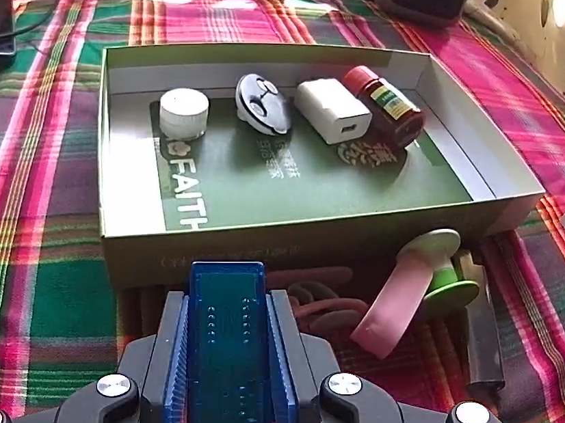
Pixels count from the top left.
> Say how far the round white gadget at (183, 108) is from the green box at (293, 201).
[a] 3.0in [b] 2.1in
a
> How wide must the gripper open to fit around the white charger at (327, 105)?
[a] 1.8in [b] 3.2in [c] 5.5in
a
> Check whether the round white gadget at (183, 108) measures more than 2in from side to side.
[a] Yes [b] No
b
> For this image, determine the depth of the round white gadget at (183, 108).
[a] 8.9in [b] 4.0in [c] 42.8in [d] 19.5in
a
